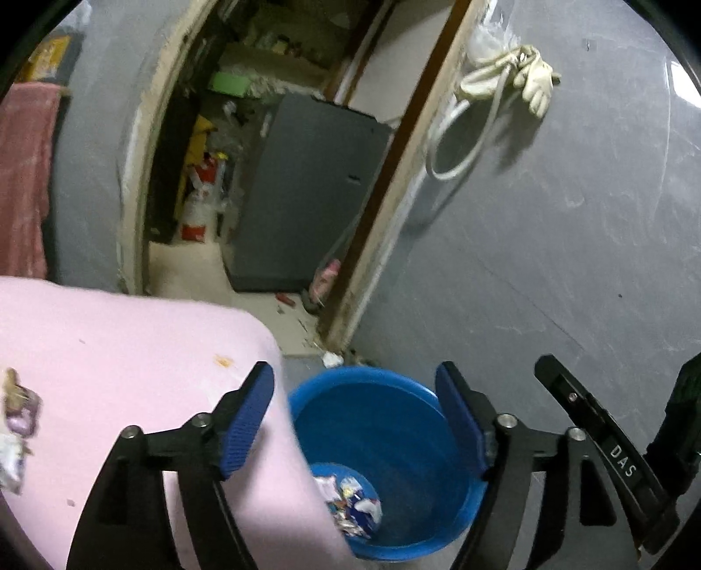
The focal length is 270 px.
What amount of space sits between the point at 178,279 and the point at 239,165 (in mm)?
609

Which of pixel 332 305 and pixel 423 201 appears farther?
pixel 332 305

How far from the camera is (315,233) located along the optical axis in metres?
1.10

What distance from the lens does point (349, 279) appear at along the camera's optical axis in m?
0.91

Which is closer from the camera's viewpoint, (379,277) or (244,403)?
(244,403)

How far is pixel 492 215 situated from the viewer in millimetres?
621

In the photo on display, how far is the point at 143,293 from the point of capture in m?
0.61

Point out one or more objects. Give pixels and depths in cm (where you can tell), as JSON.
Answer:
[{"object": "blue plastic bin", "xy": [377, 434], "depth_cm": 41.7}, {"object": "pink-covered bed", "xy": [110, 364]}, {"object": "grey fridge", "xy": [298, 197], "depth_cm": 97.7}]

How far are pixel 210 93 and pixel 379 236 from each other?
1.30 m

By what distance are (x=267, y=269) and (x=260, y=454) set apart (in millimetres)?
1035

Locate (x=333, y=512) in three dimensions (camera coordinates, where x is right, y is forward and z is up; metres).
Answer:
(-0.034, 0.373, -0.396)

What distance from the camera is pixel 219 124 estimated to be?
1133 mm

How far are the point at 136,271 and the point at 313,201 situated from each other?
705mm

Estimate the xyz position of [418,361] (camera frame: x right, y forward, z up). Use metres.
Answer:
(0.208, 0.814, -0.206)

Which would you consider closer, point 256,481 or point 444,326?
point 256,481

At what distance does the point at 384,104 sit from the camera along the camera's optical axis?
3.556 ft

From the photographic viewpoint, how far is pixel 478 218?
659 mm

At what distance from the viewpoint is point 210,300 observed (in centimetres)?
100.2
